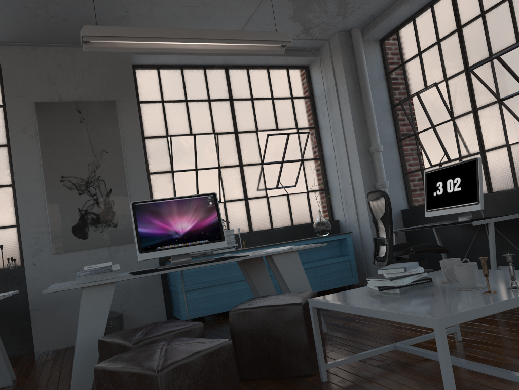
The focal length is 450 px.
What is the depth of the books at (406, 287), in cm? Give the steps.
Edges: (382, 293), (433, 281)
True size: about 26.9 cm
Size in pixels = sqrt((433 - 382)^2 + (293 - 281)^2) = 52 px
Depth = focal length * true size / size in pixels = 450 * 26.9 / 52 = 232.8 cm
